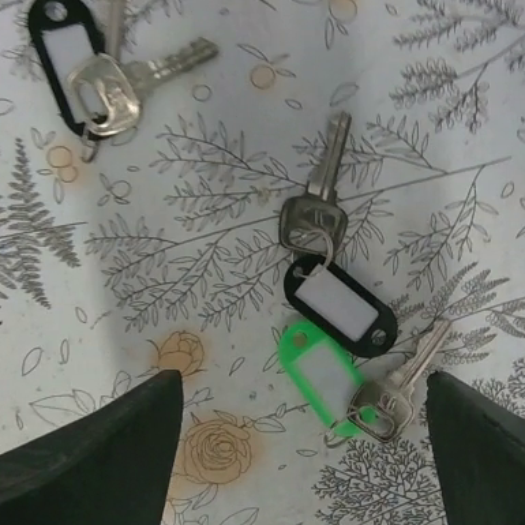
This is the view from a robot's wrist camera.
<question>Which side of the frame should the arm head for if it wants to touch the black tag @ (381, 334): right or left?</question>
<answer>Right.</answer>
<question>Which half of the photo could you skip when looking for the black tag @ (381, 334), left or right?</question>
<answer>Left.</answer>
